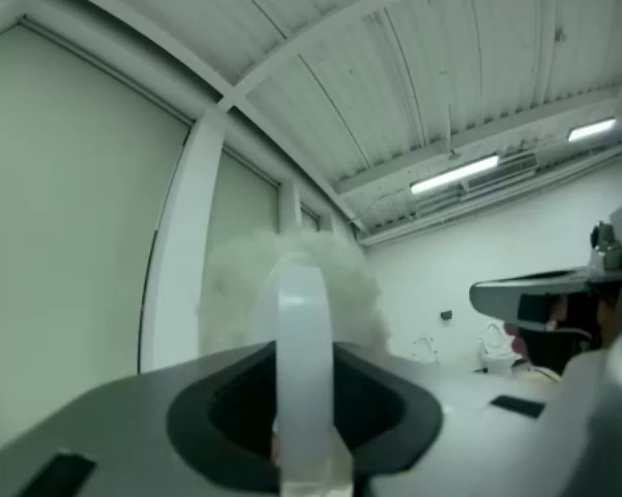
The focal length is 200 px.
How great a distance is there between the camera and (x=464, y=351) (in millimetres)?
2367

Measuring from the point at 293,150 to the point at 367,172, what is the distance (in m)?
1.092

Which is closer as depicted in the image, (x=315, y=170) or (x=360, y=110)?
(x=360, y=110)

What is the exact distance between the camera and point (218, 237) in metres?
1.234

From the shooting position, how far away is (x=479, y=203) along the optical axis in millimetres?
2534

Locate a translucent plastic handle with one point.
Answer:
[305,356]

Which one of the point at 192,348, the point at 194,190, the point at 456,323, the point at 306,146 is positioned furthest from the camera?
the point at 456,323

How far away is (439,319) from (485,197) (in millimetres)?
2005

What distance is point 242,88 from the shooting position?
3.833 ft

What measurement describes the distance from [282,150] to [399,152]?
4.588 ft

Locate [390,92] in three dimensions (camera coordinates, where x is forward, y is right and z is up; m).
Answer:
(1.473, 0.731, 1.414)

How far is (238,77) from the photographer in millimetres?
1188

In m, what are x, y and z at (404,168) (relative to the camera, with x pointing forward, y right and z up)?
(2.158, 1.115, 0.947)

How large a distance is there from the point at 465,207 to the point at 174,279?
3.628m

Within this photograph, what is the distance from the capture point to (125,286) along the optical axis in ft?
2.274

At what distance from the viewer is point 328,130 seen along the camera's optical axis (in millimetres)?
1840

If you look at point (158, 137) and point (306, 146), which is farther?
point (306, 146)

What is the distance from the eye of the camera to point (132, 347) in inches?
25.19
